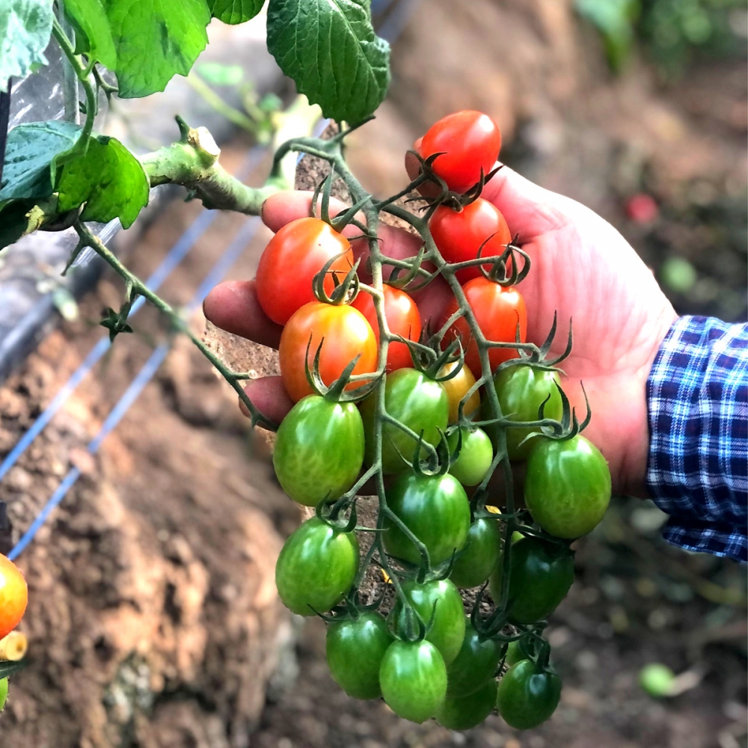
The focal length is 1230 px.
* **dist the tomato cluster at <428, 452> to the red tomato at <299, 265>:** 98 mm.
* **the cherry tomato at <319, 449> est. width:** 32 mm.
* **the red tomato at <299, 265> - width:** 32 mm.
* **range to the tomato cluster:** 442 mm.
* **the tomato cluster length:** 218 mm.
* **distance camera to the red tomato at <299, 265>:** 487 mm.
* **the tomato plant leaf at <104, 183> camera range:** 446 mm.
